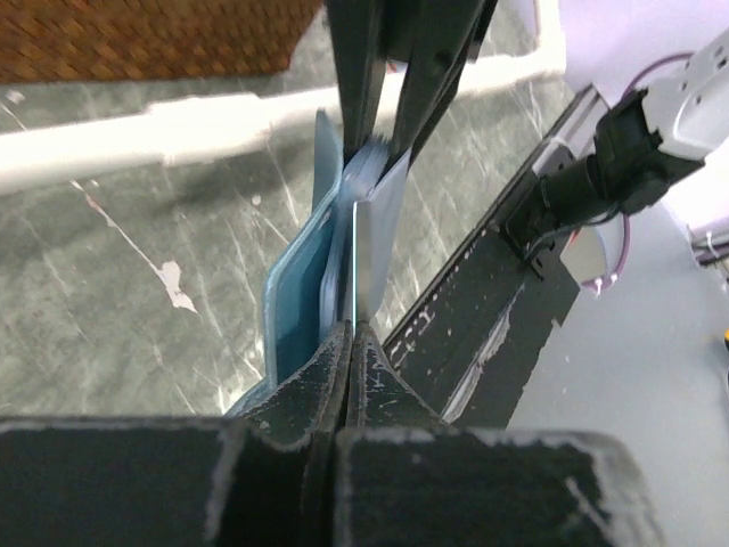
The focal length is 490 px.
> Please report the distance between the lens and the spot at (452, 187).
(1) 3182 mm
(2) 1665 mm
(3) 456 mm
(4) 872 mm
(3)
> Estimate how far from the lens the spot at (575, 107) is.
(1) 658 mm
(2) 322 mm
(1)
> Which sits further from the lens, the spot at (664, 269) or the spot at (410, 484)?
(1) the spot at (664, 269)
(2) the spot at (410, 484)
(1)
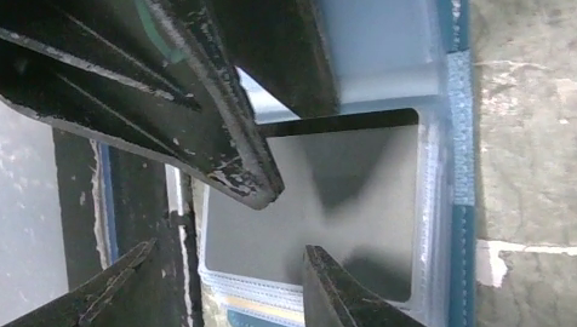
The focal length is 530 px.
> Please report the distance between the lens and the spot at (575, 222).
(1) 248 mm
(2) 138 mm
(2)
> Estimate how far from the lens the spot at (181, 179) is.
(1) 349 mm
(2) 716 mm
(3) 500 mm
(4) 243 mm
(4)
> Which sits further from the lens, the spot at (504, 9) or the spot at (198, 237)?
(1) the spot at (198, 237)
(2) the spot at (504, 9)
(1)
